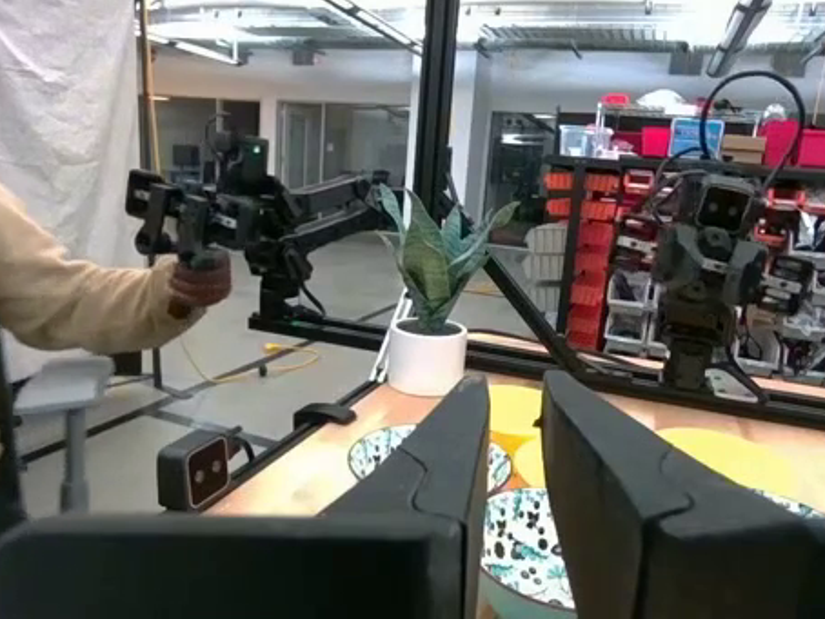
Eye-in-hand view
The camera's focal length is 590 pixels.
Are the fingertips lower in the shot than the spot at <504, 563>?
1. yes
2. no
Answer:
2
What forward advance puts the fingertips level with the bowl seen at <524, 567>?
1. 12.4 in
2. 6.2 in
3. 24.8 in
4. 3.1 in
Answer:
2
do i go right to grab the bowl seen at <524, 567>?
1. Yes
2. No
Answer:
1
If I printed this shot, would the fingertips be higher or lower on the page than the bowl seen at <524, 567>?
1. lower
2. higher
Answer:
2
